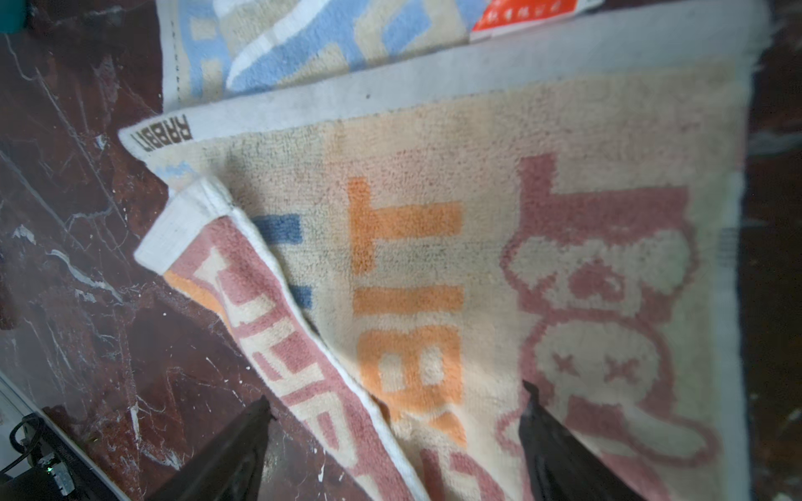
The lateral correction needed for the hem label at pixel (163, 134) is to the left.
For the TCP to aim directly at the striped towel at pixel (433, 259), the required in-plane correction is 1.7 cm to the right and 3.9 cm up.
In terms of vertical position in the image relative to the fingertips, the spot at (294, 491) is further down.
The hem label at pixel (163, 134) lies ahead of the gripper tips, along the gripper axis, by 7.6 cm.
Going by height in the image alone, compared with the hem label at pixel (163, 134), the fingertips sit lower.
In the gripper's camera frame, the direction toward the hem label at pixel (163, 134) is up.
